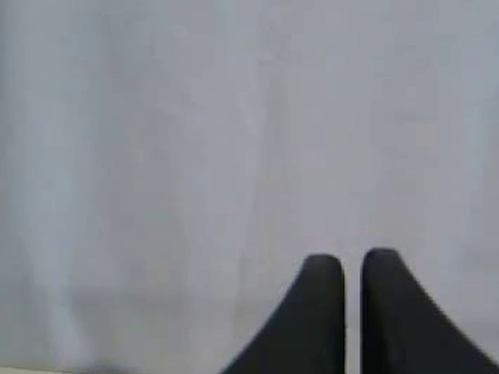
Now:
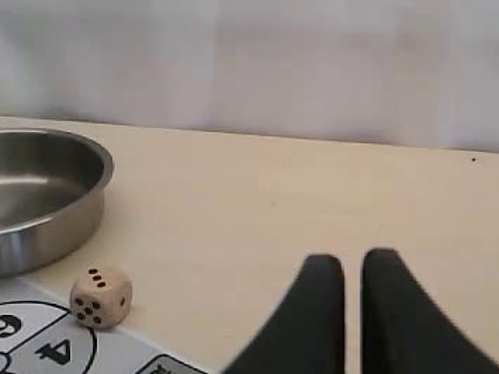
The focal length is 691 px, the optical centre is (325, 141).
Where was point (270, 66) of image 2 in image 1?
hidden
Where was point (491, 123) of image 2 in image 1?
out of view
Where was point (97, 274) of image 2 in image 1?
out of view
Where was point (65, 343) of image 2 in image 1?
out of view
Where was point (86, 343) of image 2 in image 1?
out of view
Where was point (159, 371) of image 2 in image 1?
out of view
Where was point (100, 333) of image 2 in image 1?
out of view
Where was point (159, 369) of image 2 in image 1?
out of view
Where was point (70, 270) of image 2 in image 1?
out of view
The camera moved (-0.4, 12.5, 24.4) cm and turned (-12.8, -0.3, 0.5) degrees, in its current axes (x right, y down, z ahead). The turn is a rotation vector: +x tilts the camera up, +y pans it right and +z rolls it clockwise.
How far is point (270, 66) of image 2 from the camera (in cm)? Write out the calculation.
Same point in image 1: hidden, so can't triangulate
Depth by eye: about 70.3 cm
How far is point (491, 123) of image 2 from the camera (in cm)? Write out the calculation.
Same point in image 1: out of view, so can't triangulate
Depth by eye: about 71.3 cm
